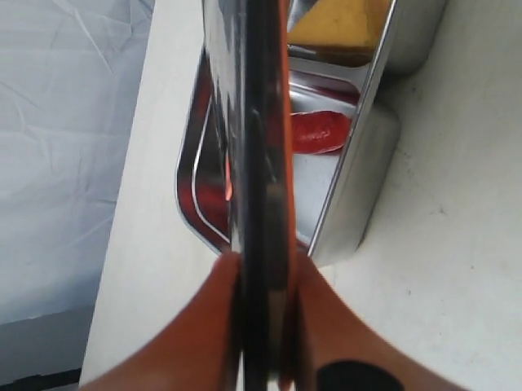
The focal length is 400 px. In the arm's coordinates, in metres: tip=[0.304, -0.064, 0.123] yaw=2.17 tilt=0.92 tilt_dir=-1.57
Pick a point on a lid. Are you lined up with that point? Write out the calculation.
Lid: at (261, 122)
Spot straight below the gripper: (454, 257)
Gap right in the picture ≈ 0.035 m, ignoring height (the point only appears left of the landing spot because of the viewpoint)
Gap up in the picture ≈ 0.037 m
Picture right, in the arm's axes = (cos(yaw), sin(yaw)) = (cos(2.17), sin(2.17)) = (-0.564, 0.826)
Picture up, in the arm's axes = (-sin(yaw), cos(yaw)) = (-0.826, -0.564)
Move = gap right × picture right + gap up × picture up = 0.035 × (-0.564, 0.826) + 0.037 × (-0.826, -0.564) = (-0.050, 0.008) m
Target = tip + move = (0.304, -0.064) + (-0.050, 0.008) = (0.254, -0.056) m
Distance to move = √((-0.050)² + 0.008²) = 0.051 m
Lined up (within 0.02 m)? 0.051 ≥ 0.02, so no
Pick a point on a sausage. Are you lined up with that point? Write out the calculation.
Sausage: at (320, 133)
Spot straight below the gripper: (454, 257)
Gap right in the picture ≈ -0.071 m
Gap up in the picture ≈ 0.074 m
Picture right, in the arm's axes = (cos(yaw), sin(yaw)) = (cos(2.17), sin(2.17)) = (-0.564, 0.826)
Picture up, in the arm's axes = (-sin(yaw), cos(yaw)) = (-0.826, -0.564)
Move = gap right × picture right + gap up × picture up = -0.071 × (-0.564, 0.826) + 0.074 × (-0.826, -0.564) = (-0.021, -0.100) m
Target = tip + move = (0.304, -0.064) + (-0.021, -0.100) = (0.283, -0.164) m
Distance to move = √((-0.021)² + (-0.100)²) = 0.102 m
Lined up (within 0.02 m)? 0.102 ≥ 0.02, so no
